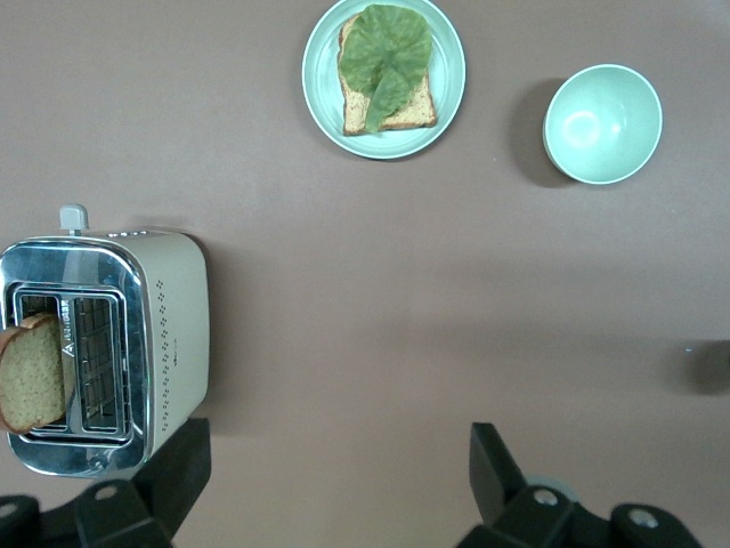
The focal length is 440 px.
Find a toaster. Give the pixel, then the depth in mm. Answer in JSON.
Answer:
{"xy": [108, 343], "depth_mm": 459}

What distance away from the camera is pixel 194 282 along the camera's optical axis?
1.788ft

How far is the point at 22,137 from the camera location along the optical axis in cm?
57.5

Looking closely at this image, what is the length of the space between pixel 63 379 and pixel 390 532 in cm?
48.8

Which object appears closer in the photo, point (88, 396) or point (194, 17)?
point (88, 396)

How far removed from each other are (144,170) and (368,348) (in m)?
0.38

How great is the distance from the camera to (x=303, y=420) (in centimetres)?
63.0

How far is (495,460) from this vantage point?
0.12 meters

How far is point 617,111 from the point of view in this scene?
54.1 cm

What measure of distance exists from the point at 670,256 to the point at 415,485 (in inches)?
18.67

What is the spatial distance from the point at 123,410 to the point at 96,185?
31.2 cm

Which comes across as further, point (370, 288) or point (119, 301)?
point (370, 288)

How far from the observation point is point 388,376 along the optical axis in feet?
2.02

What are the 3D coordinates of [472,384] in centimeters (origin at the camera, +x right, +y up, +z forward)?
(14.5, -14.7, 61.7)

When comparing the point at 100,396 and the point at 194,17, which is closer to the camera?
the point at 100,396

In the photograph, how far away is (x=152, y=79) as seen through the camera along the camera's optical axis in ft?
1.84

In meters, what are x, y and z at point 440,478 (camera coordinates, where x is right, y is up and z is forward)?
(0.105, -0.291, 0.640)

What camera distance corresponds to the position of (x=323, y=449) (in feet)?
2.09
